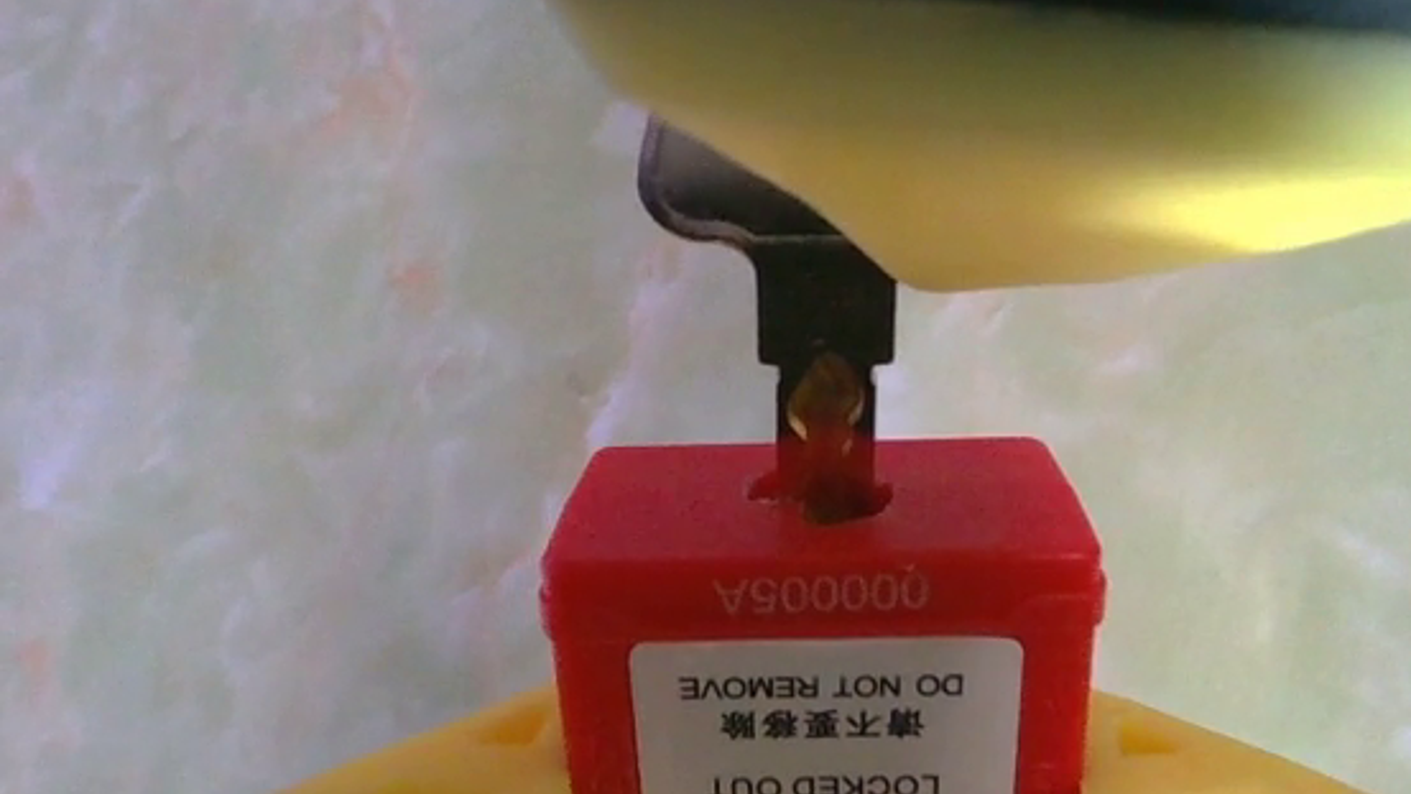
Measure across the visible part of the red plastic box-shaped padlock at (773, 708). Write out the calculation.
Physical size ≈ 3.6 cm
Edge pixels: (562, 708), (1085, 708)
Size in pixels = 1085 − 562 = 523 px
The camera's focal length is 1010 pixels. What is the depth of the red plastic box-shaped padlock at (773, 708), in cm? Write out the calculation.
Distance = focal length × physical size ÷ size in pixels = 1010 × 3.6 ÷ 523 = 7.0 cm
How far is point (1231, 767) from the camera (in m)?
0.072
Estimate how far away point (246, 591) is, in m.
0.205
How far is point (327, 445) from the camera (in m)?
0.207
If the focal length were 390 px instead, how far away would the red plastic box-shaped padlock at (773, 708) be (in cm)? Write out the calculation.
Distance = focal length × physical size ÷ size in pixels = 390 × 3.6 ÷ 523 = 2.7 cm
